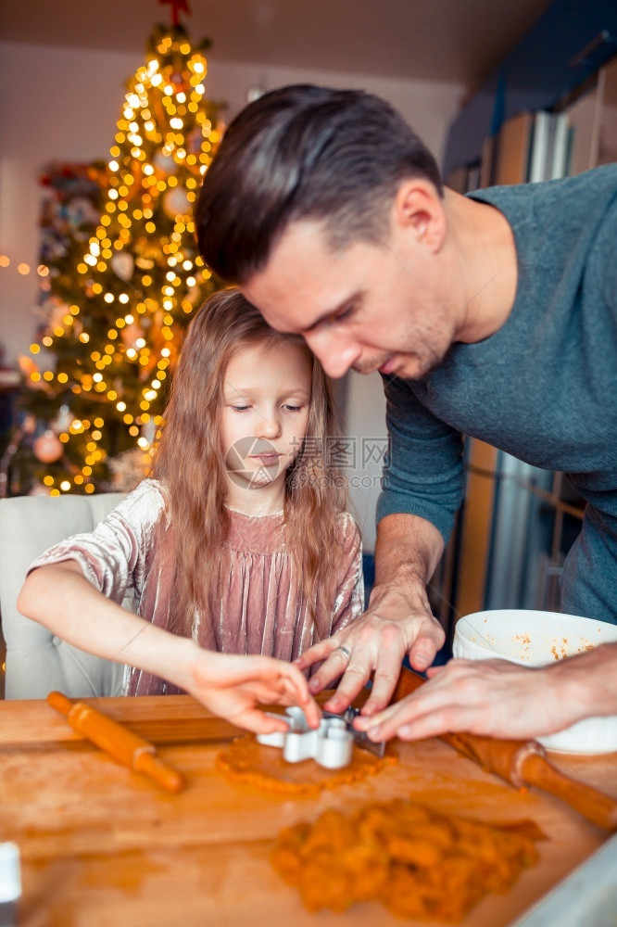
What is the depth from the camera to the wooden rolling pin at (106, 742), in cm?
66.0
